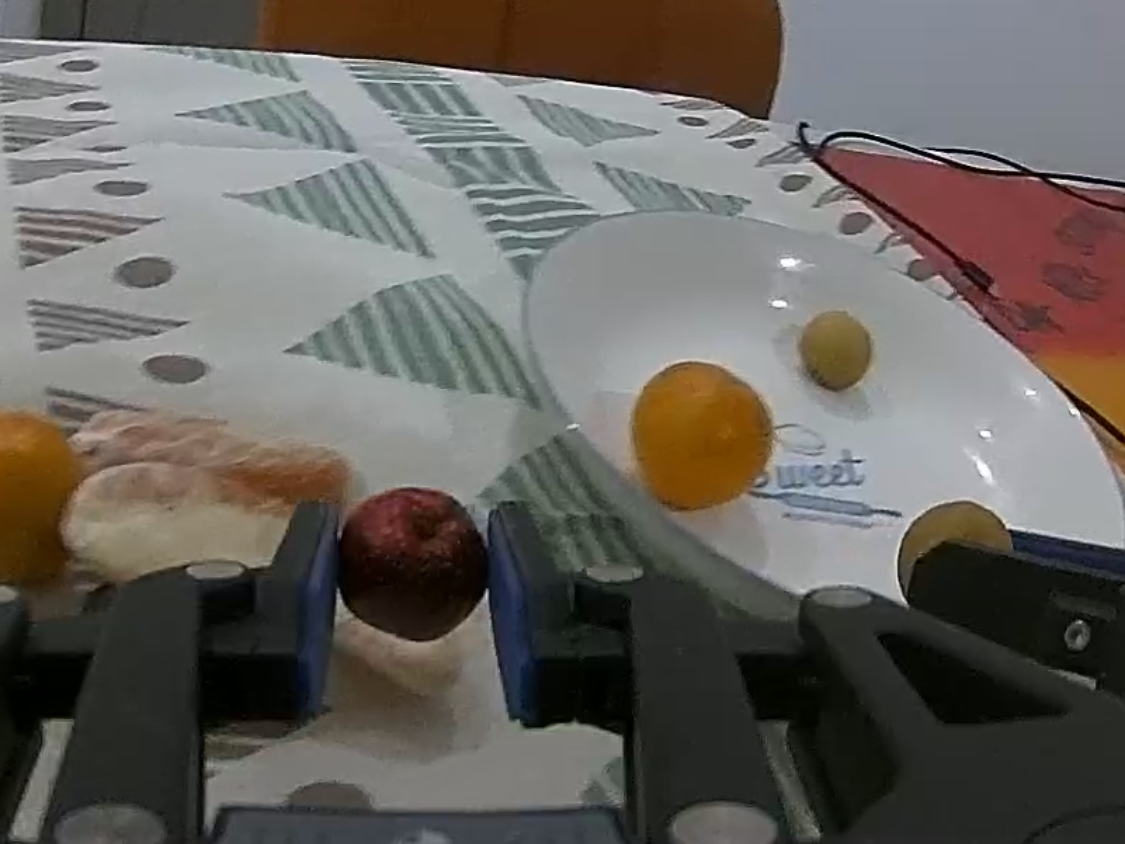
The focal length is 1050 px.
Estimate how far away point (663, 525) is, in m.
0.238
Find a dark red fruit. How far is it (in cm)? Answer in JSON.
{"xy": [410, 548], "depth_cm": 13.3}
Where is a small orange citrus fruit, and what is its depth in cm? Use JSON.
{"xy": [698, 422], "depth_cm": 27.2}
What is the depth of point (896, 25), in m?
1.113
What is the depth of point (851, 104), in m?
1.192
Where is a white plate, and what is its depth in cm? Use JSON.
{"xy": [948, 416], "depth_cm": 34.3}
